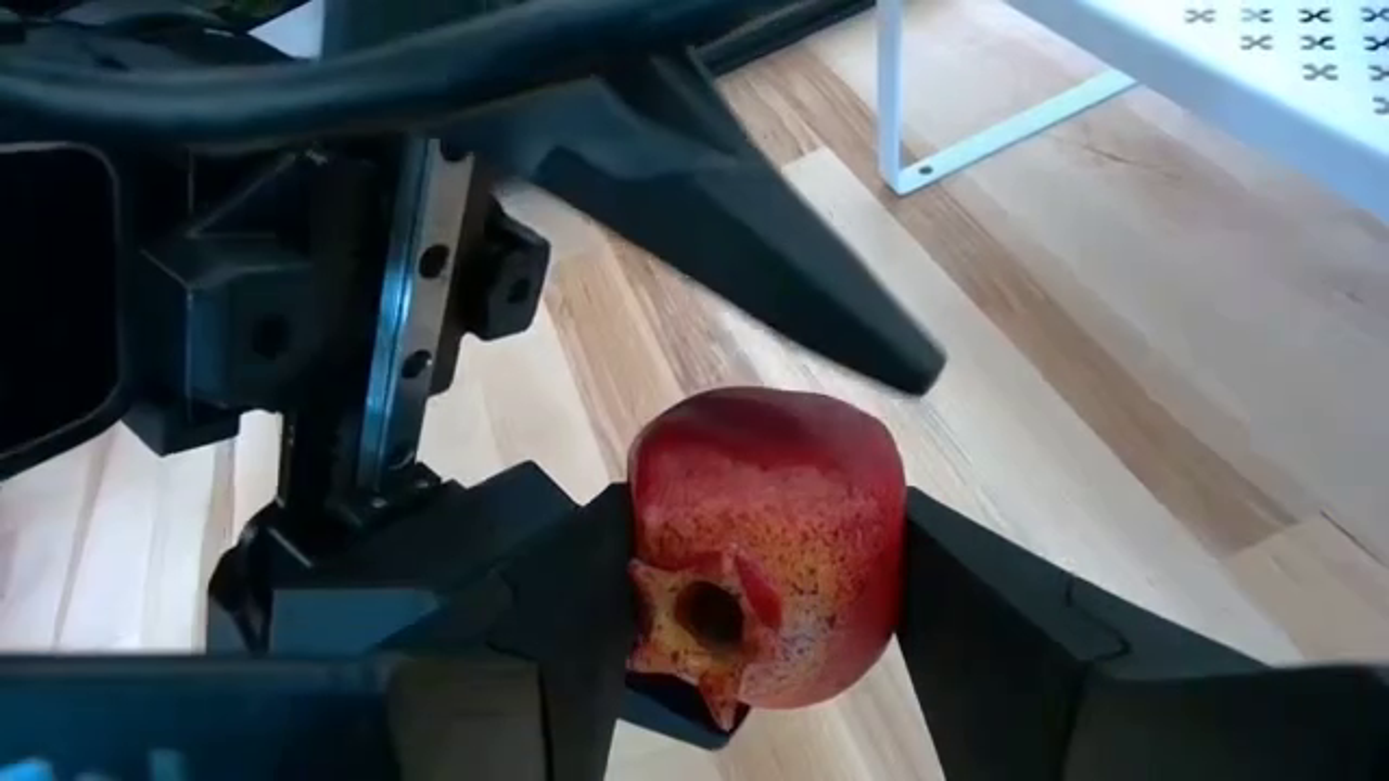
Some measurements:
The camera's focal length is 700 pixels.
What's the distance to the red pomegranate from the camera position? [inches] 3.5 in
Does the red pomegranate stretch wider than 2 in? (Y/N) N
